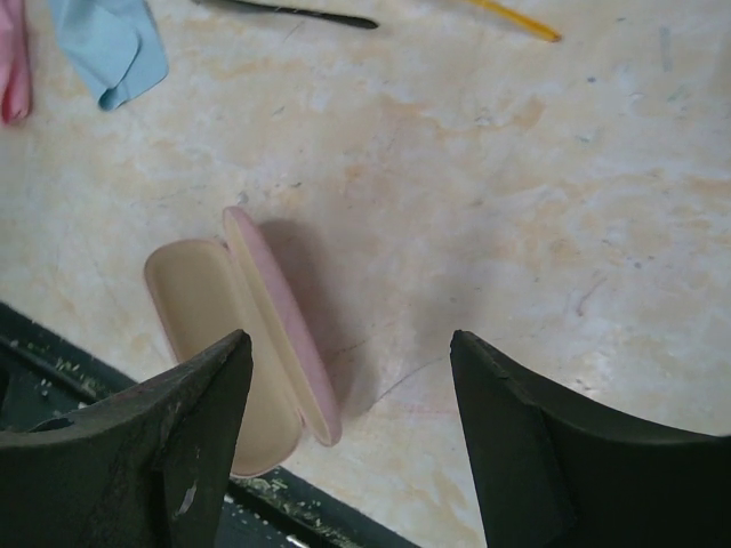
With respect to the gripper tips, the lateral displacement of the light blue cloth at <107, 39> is 19.6 cm to the left.
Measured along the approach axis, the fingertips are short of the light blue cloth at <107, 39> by 28.4 cm.
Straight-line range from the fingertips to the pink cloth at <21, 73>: 39.8 cm.
